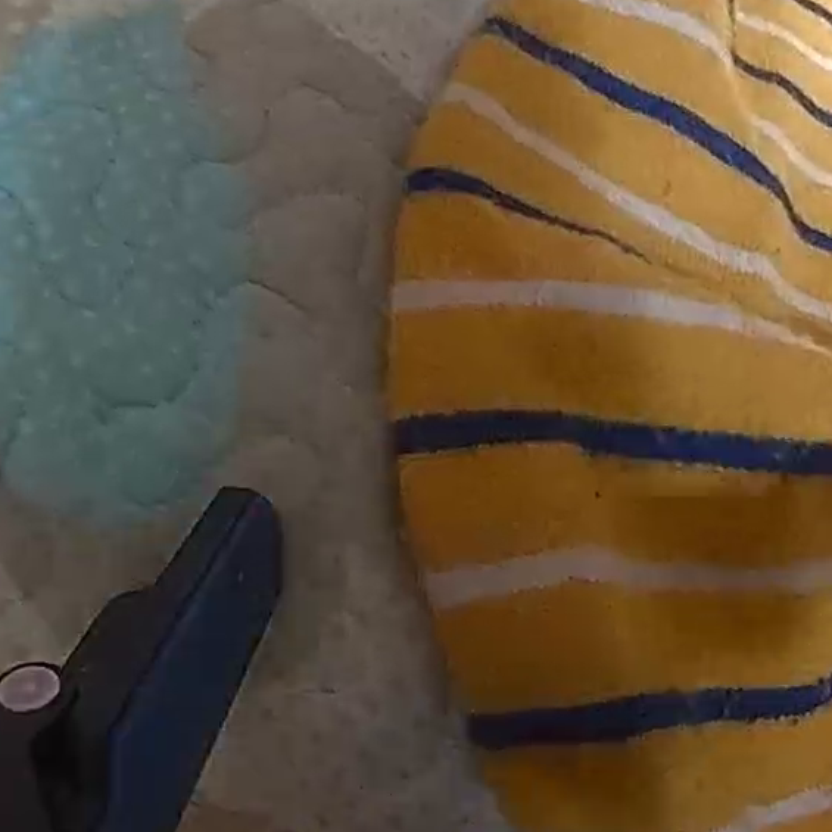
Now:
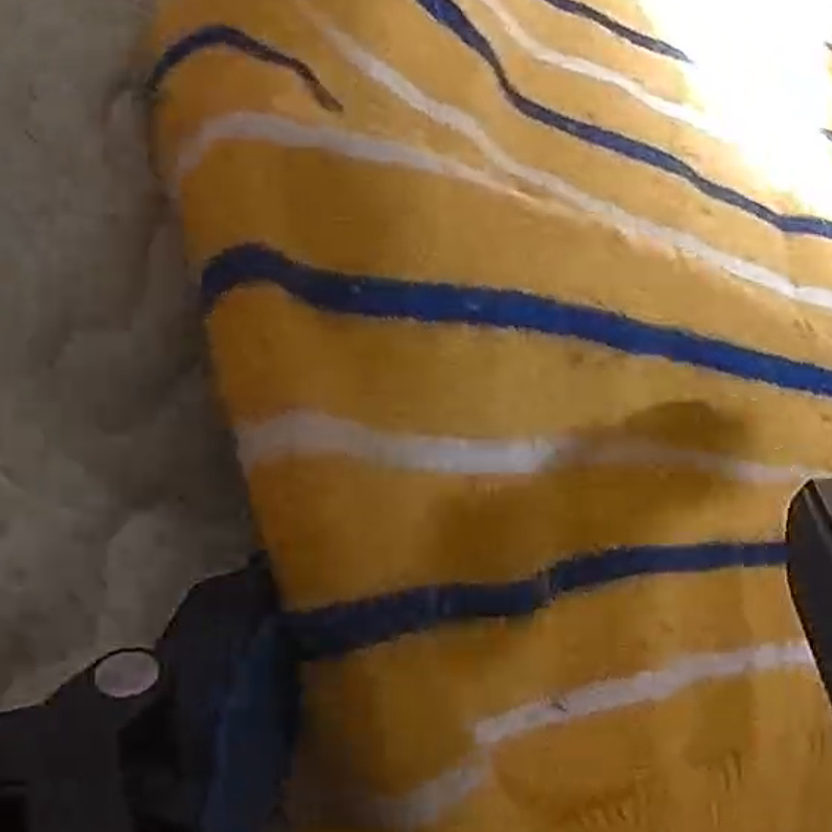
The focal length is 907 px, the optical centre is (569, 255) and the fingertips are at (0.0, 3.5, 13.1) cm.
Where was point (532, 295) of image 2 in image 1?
[825, 440]
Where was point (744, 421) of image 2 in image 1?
out of view
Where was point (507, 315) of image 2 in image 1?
[806, 463]
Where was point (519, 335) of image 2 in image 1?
[816, 480]
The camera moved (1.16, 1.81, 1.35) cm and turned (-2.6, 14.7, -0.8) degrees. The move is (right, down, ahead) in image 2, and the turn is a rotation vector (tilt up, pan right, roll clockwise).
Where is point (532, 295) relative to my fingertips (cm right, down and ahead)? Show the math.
Same point in image 1: (825, 440)
Lens distortion: too large to triangulate
Depth ≈ 12.6 cm
Right of the camera = (x - centre x) × depth / focal length = (532 - 569) × 12.6 / 907 = -0.5 cm
Down from the camera = (y - centre y) × depth / focal length = (295 - 255) × 12.6 / 907 = 0.6 cm
From the fingertips = (right, down, depth) - fingertips = (-0.5, 0.6, 12.6) - (0.0, 3.5, 13.1) = (-0.5, -2.9, -0.5) cm
Between the fingers? no
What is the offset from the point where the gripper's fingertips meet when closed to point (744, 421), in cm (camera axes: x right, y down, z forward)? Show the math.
Same point in image 1: out of view, so can't triangulate
Depth ≈ 14.8 cm
Right of the camera = (x - centre x) × depth / focal length = (744 - 569) × 14.8 / 907 = 2.9 cm
Down from the camera = (y - centre y) × depth / focal length = (421 - 255) × 14.8 / 907 = 2.7 cm
From the fingertips = (right, down, depth) - fingertips = (2.9, 2.7, 14.8) - (0.0, 3.5, 13.1) = (2.9, -0.8, 1.7) cm
Between the fingers? no
